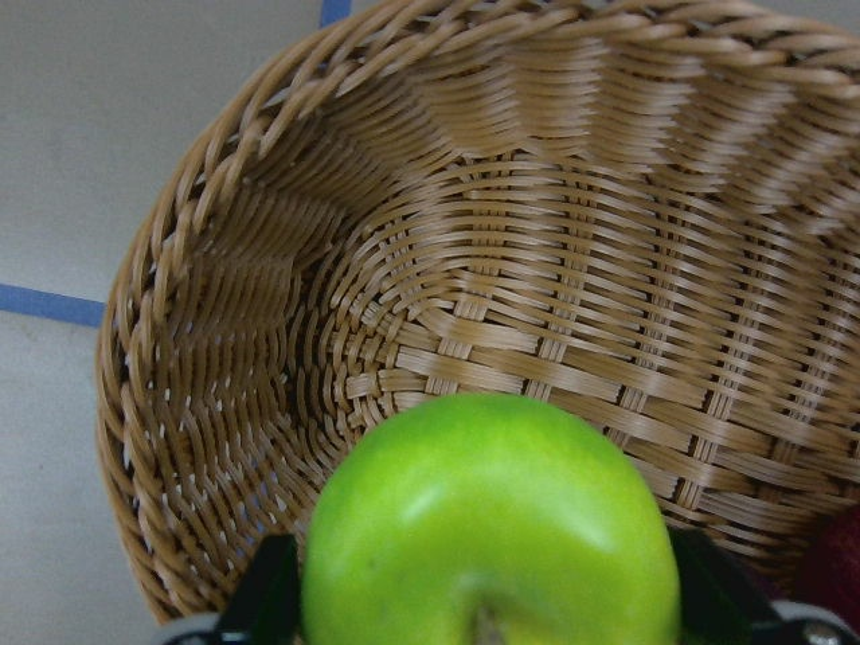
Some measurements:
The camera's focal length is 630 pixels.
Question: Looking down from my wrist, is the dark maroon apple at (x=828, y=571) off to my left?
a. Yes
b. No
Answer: b

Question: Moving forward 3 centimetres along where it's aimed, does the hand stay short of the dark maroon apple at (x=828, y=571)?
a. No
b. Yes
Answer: b

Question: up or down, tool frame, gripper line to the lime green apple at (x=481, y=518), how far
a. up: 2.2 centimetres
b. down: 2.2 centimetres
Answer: a

